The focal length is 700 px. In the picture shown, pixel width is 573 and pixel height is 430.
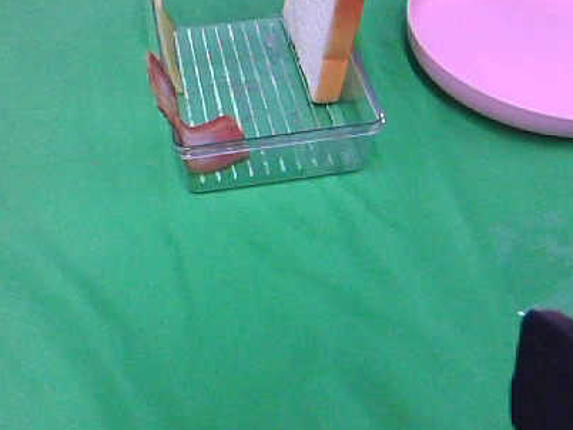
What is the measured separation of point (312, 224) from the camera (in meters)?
0.452

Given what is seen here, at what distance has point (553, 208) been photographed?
47.0cm

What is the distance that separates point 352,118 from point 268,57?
0.093 metres

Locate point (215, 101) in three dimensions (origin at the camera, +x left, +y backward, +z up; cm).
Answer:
(5.2, -51.4, 8.4)

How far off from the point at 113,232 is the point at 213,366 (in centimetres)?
11.2

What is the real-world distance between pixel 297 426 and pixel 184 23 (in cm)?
33.9

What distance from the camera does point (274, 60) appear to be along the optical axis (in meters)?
0.543

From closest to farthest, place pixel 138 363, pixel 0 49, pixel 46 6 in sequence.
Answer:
pixel 138 363 → pixel 0 49 → pixel 46 6

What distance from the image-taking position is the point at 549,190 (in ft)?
1.570

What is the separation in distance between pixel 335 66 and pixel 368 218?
0.361ft

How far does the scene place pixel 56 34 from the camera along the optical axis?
55.4 centimetres

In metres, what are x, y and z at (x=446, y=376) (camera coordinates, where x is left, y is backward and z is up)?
(-0.086, -0.394, -0.087)

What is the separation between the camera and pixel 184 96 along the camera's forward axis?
1.692 feet

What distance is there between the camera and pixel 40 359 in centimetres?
38.6

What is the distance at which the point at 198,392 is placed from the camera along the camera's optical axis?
380mm

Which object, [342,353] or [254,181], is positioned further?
[254,181]

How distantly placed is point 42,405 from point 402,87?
334mm

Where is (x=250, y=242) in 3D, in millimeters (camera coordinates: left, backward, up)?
(23, -440, -17)

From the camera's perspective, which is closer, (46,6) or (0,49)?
(0,49)

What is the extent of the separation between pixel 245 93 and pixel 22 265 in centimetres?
20.4

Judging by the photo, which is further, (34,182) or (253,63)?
(253,63)

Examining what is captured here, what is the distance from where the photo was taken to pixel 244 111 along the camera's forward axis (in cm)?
50.8

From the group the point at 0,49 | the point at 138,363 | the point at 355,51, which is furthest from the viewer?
the point at 0,49
